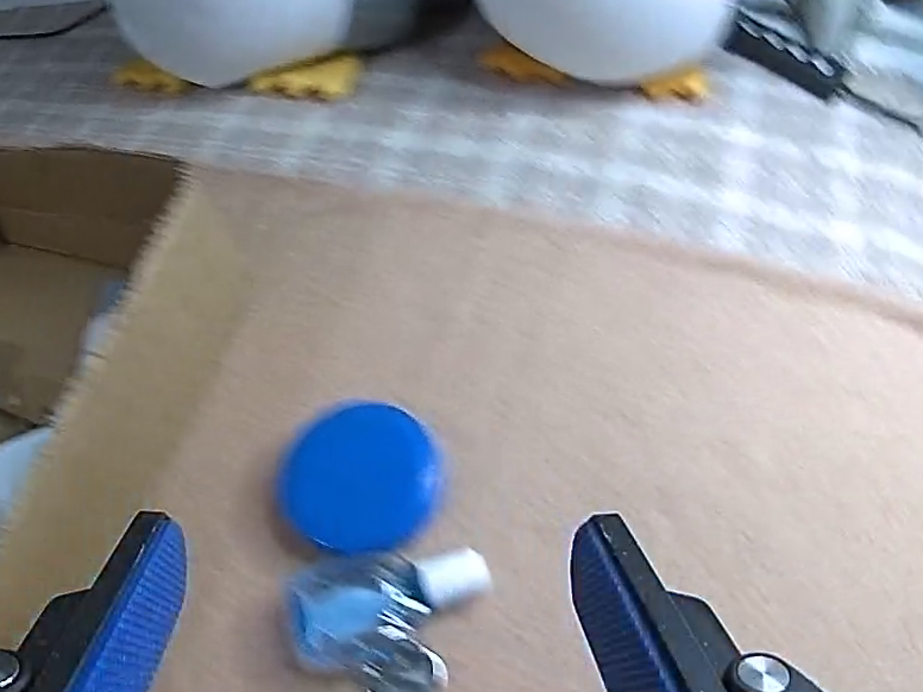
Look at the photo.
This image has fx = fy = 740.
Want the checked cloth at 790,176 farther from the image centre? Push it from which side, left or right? left
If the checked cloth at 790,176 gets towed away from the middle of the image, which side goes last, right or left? left
